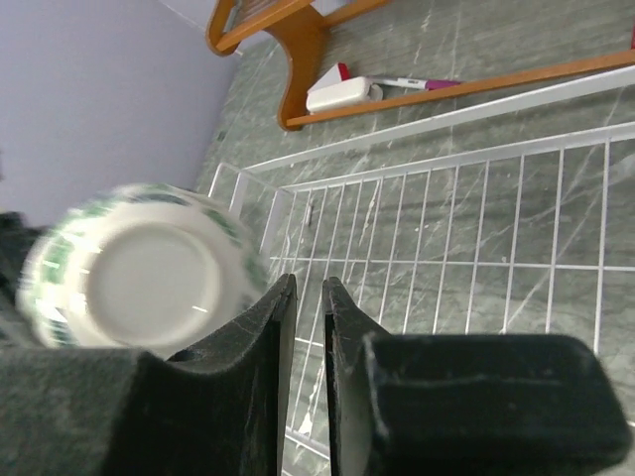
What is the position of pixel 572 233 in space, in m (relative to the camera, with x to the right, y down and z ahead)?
(0.186, -0.001, 0.290)

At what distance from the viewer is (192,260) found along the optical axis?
16.8cm

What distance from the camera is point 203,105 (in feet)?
2.78

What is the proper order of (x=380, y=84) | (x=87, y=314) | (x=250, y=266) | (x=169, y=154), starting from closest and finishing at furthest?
1. (x=87, y=314)
2. (x=250, y=266)
3. (x=380, y=84)
4. (x=169, y=154)

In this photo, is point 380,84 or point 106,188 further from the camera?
point 106,188

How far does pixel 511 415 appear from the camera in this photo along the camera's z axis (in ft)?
0.10

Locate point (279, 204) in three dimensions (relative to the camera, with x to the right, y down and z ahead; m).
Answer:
(-0.057, -0.038, 0.490)

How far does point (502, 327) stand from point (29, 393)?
32.5 centimetres

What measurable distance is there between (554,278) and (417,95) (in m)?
0.22

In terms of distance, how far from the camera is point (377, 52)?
0.52m

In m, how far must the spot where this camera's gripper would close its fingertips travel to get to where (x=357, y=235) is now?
0.30

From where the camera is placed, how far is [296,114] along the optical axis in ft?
1.91

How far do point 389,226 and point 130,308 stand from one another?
0.30m

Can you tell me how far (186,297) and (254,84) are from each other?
2.228ft

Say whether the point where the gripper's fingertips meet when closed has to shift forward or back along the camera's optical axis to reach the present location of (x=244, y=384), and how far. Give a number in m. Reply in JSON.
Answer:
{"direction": "back", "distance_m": 0.088}

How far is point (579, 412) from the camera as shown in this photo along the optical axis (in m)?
0.03

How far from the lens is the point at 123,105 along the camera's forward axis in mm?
745

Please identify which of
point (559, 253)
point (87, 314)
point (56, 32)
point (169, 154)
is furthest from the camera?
point (169, 154)

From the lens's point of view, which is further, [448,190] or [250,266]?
[448,190]

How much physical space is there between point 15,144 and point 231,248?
0.69m

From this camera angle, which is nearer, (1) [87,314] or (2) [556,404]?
(2) [556,404]

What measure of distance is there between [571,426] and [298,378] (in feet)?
1.46

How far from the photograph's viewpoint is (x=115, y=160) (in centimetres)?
74.9

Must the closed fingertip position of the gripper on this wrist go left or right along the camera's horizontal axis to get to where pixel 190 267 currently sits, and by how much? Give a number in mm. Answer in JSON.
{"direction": "left", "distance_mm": 55}

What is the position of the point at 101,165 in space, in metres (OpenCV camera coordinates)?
(-0.424, -0.133, 0.735)

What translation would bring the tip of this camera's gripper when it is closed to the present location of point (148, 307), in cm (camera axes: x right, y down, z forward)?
(-7.0, 1.3, 1.0)

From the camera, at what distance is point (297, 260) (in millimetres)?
507
